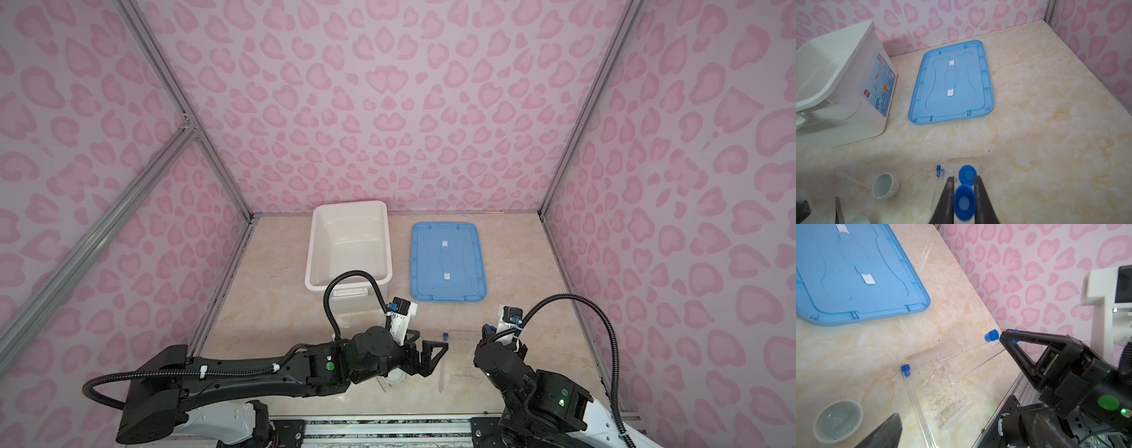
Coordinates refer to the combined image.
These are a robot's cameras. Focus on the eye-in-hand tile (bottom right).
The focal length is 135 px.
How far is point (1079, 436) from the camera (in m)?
0.24
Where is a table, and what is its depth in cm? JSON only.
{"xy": [830, 359], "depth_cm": 21.1}
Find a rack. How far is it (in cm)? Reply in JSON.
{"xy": [945, 397], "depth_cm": 29.4}
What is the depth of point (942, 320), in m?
0.39
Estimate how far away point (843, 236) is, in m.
0.31
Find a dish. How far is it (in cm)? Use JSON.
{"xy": [837, 420], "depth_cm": 18.0}
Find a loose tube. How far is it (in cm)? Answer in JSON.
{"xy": [918, 407], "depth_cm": 25.4}
